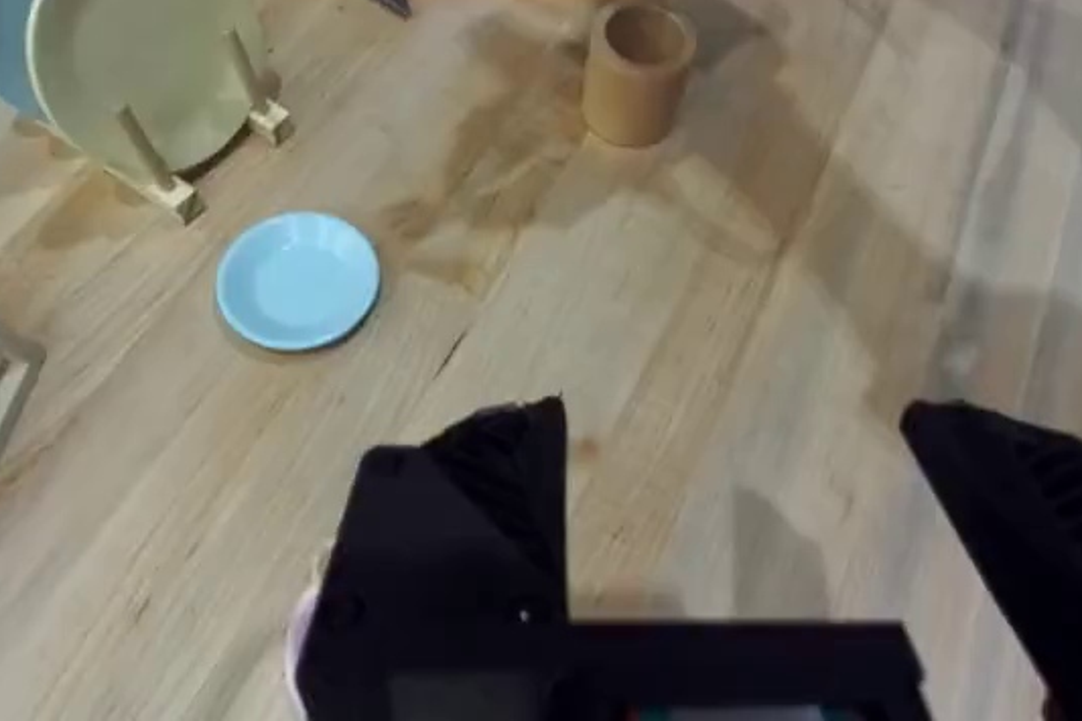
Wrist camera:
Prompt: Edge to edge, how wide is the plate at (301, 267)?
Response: 7.7 centimetres.

